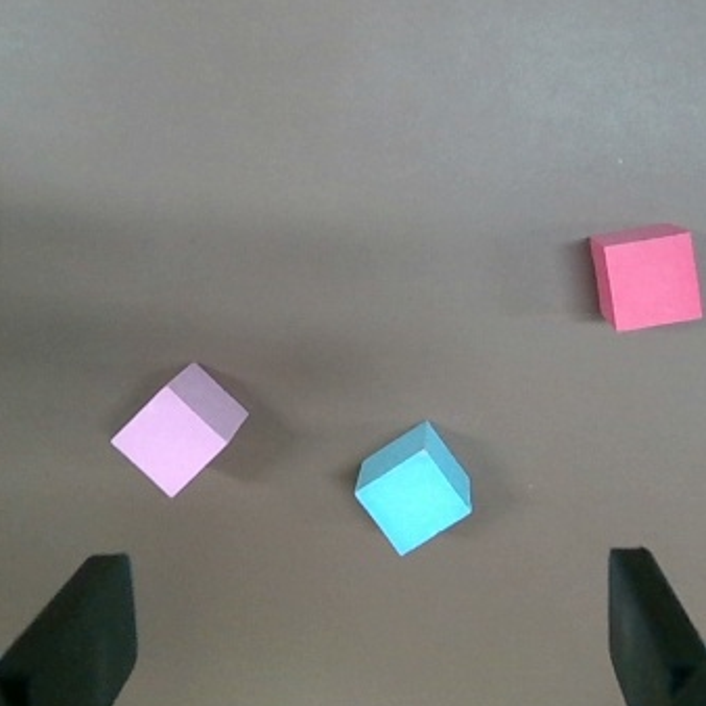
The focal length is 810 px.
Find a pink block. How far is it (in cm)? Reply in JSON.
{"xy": [193, 418], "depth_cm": 55.9}
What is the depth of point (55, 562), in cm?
64.7
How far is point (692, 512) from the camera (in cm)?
62.9
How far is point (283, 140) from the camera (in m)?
0.592
